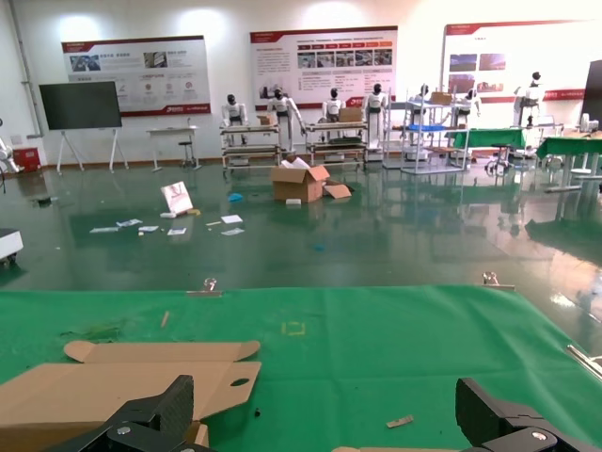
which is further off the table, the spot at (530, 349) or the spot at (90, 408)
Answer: the spot at (90, 408)
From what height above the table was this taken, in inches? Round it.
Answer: 14 inches
